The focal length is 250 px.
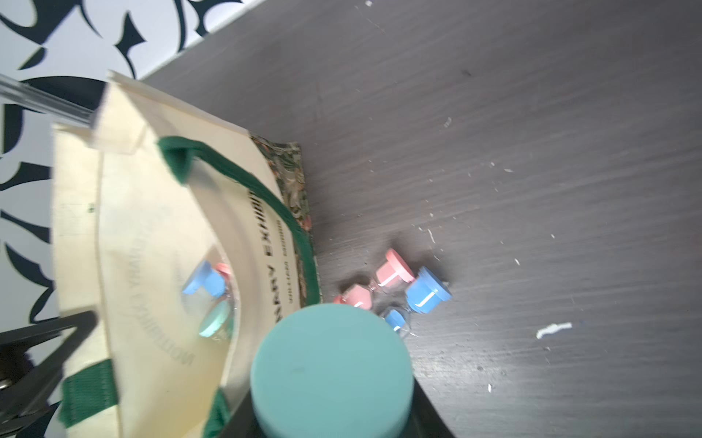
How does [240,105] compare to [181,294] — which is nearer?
[181,294]

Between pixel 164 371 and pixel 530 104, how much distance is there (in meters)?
0.484

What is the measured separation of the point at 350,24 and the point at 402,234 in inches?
12.05

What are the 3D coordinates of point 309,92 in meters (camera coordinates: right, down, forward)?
(-0.053, -0.191, 0.393)

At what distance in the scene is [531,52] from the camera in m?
0.283

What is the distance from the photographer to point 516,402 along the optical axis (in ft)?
0.884

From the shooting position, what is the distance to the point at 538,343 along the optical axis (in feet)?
0.870

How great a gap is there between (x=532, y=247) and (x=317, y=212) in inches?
10.69

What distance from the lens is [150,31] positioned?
47.9cm

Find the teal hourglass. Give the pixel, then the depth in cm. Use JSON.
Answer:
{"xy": [331, 373], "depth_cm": 6.3}

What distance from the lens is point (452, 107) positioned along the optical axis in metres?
0.311

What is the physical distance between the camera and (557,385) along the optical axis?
25.7 centimetres

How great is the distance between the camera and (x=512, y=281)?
0.909 ft

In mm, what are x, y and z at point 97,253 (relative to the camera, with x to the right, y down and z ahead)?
(-255, 33, 255)

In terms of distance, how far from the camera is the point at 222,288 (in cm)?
31.4

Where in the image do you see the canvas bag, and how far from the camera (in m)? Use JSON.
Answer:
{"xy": [152, 227], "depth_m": 0.288}

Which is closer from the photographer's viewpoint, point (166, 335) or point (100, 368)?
point (100, 368)

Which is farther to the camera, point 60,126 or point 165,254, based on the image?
point 165,254

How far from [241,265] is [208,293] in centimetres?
18.1
